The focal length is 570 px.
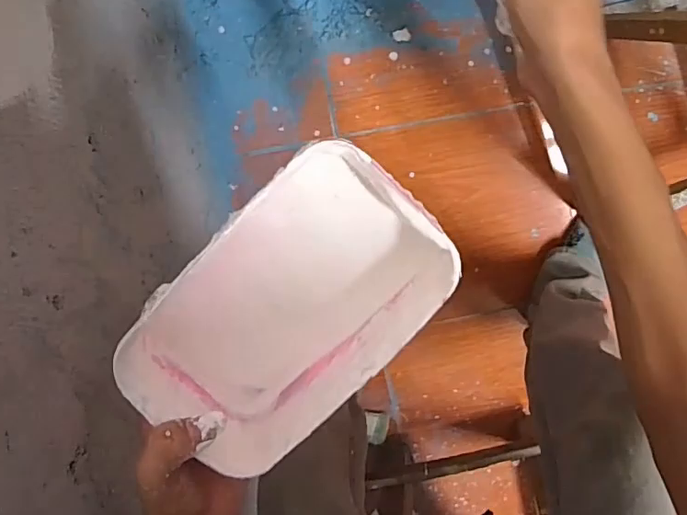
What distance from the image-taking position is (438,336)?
1.010 metres

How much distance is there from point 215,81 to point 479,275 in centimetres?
55.3

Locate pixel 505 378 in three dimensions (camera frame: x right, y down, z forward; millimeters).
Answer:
(301, 237, 1037)

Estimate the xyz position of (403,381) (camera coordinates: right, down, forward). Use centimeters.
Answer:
(10.8, 23.2, 103.4)

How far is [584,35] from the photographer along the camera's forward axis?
0.857ft

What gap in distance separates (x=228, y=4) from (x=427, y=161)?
1.346 feet

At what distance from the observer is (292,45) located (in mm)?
834

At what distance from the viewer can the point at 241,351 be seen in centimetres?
37.1

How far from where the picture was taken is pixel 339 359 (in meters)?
0.347

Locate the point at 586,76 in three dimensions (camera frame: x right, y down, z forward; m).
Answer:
(0.127, -0.093, 0.265)

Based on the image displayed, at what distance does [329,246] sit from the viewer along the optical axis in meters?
0.349

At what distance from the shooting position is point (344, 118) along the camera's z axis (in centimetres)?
87.0

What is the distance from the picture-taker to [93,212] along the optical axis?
55.0cm

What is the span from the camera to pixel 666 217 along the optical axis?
0.276 metres

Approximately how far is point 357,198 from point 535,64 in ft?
0.427

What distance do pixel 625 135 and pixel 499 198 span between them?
0.646 meters
